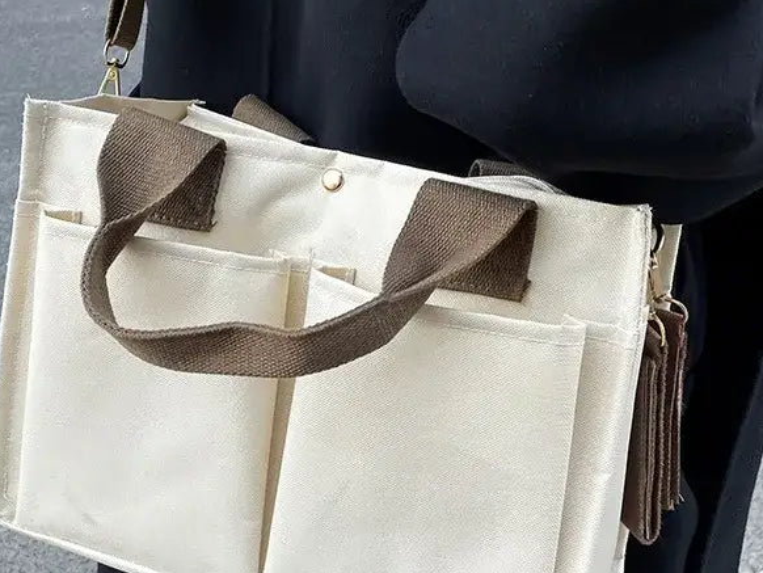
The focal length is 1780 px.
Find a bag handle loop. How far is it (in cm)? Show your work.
Pixel: (239, 348)
Endpoints: (93, 237), (526, 281)
Apparent size = sqrt((526 - 93)^2 + (281 - 237)^2) = 435 px
Physical size ≈ 23.5 cm
Distance = focal length * physical size / apparent size = 1780 * 23.5 / 435 = 96.2 cm
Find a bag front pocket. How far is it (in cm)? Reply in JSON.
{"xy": [429, 492], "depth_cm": 99.1}
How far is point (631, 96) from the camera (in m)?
0.863
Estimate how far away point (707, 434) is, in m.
1.175
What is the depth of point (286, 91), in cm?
112.5
